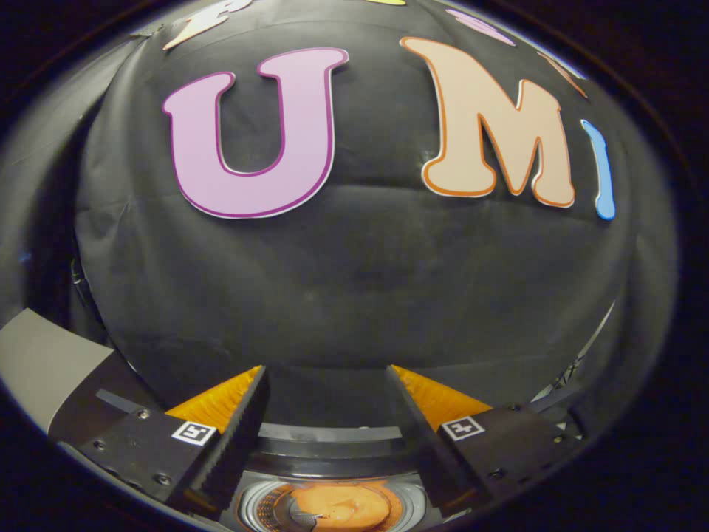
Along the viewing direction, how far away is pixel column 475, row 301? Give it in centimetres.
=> 35.1
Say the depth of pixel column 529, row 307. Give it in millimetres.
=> 358
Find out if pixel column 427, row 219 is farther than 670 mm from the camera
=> no
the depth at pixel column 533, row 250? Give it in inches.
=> 12.4
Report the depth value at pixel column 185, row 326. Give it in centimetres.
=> 40.2
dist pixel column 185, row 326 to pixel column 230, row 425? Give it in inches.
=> 18.0
